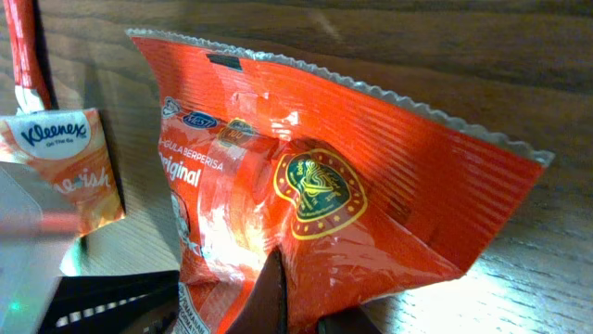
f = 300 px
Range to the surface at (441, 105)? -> roughly 8.1 cm
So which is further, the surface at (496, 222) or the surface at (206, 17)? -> the surface at (206, 17)
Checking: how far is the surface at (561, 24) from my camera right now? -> roughly 6.4 cm
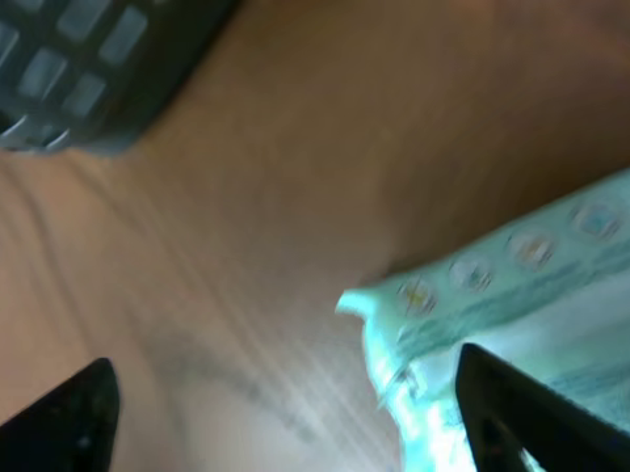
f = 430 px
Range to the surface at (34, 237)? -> roughly 27.1 cm
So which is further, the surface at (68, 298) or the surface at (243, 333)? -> the surface at (68, 298)
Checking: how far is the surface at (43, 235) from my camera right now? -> roughly 26.8 cm
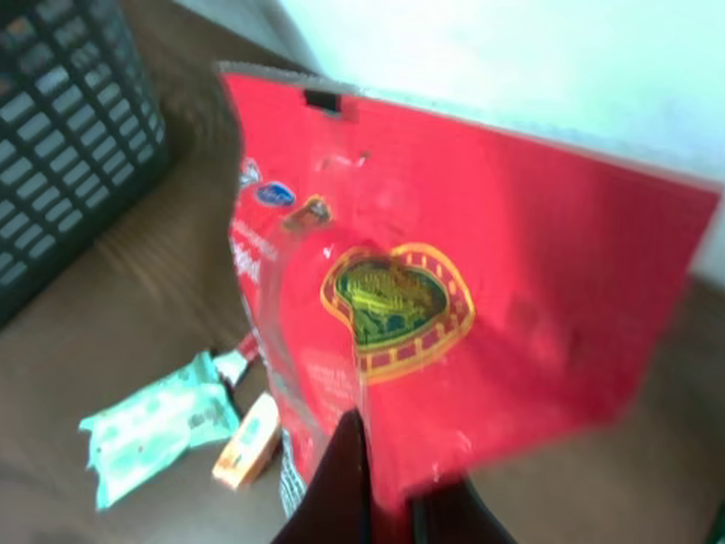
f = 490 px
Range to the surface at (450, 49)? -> roughly 47.8 cm
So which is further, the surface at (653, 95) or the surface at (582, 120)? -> the surface at (582, 120)
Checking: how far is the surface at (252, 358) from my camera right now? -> roughly 48.2 cm
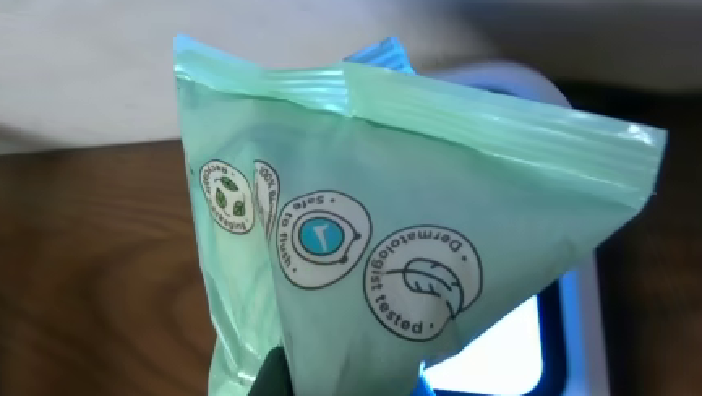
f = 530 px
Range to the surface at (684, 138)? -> roughly 19.2 cm
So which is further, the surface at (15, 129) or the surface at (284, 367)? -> the surface at (15, 129)
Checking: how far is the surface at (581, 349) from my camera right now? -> roughly 12.5 cm
